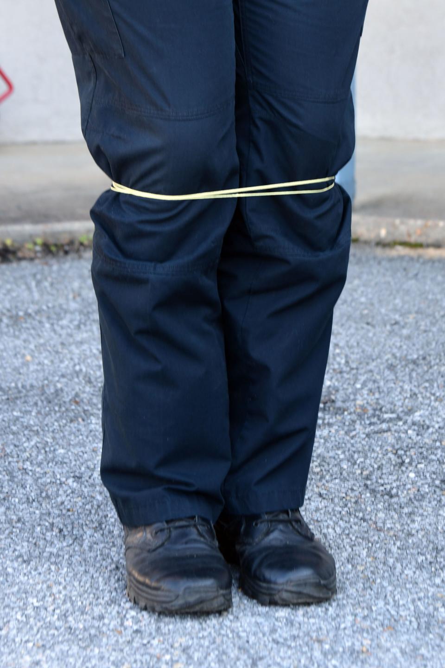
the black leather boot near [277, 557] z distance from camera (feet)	4.9
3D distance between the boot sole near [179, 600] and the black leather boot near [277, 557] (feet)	0.4
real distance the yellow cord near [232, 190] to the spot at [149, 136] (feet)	0.4
